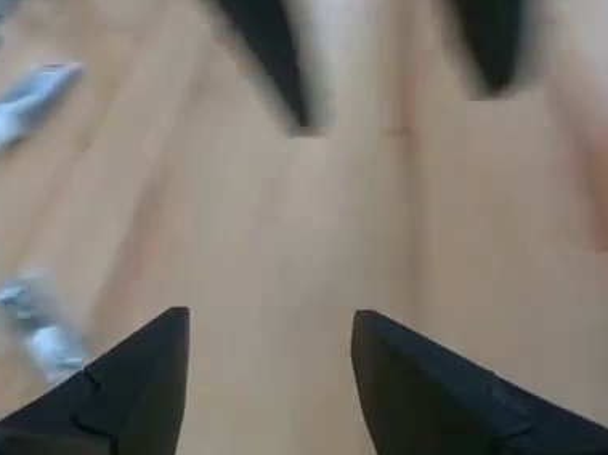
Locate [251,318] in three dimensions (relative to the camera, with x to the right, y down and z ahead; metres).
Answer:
(-0.022, 0.037, 0.213)

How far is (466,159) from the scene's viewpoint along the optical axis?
10.73 inches

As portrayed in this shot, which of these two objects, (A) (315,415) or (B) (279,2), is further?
(A) (315,415)

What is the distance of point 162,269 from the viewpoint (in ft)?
0.754

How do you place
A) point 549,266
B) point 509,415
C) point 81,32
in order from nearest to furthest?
1. point 509,415
2. point 549,266
3. point 81,32

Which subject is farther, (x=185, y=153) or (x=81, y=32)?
(x=81, y=32)

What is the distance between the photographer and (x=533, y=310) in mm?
215

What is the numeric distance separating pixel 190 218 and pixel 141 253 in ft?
0.097

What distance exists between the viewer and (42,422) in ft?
0.185

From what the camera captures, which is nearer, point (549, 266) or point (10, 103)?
point (549, 266)

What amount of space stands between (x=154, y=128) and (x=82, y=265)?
0.101 metres

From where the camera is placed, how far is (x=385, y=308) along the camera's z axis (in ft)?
0.707

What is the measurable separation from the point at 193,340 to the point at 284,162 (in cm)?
11.0

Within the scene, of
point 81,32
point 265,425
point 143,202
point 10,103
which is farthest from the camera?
point 81,32

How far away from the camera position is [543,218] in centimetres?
24.5

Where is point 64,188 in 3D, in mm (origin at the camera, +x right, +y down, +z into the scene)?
(-129, -21, 268)

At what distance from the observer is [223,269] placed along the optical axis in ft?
0.753

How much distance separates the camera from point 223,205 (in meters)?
0.256

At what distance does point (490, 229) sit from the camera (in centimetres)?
24.2

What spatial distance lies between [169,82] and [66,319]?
17.8 cm

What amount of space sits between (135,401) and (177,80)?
29.7 centimetres

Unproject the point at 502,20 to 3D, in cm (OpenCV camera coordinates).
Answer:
(3.3, -3.5, 9.4)

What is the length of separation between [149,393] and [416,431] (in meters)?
0.040
